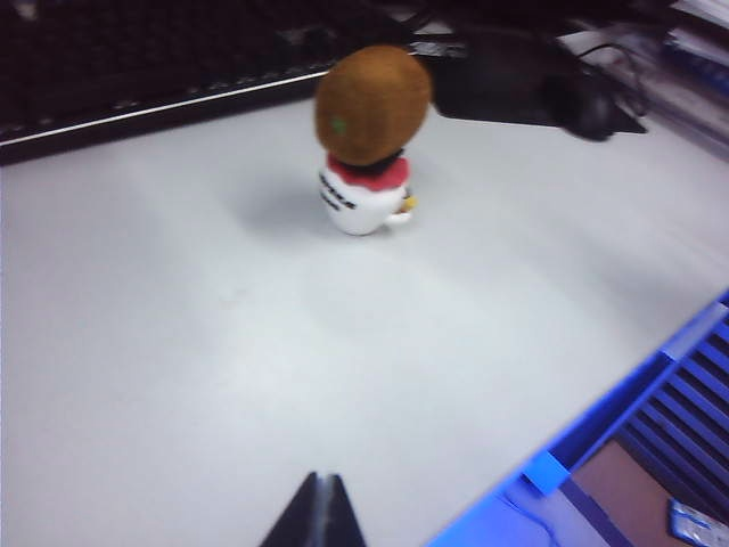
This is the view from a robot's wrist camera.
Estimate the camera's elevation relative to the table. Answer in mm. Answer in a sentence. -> The camera is at 202mm.
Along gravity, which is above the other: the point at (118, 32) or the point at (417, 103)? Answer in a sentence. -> It's the point at (417, 103).
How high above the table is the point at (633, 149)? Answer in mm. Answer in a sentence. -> It's 0mm up.
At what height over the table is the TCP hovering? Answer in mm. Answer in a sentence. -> I'd estimate 110mm.
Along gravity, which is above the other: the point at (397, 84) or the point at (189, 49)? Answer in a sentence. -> It's the point at (397, 84).
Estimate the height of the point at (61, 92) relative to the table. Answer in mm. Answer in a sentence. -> Its height is 33mm.
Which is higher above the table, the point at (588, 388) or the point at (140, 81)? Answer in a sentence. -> It's the point at (140, 81).
